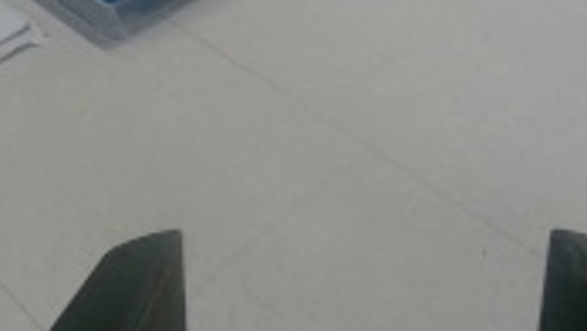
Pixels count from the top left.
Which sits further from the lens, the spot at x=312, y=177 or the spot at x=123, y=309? the spot at x=312, y=177
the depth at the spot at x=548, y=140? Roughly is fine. 20 centimeters
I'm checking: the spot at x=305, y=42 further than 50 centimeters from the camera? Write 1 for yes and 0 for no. 0
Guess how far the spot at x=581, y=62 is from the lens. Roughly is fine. 22 centimeters
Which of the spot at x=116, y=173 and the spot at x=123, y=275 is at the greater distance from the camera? the spot at x=116, y=173
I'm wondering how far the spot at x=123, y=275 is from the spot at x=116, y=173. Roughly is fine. 11 centimeters
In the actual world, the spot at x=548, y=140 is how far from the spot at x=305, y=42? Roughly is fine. 8 centimeters
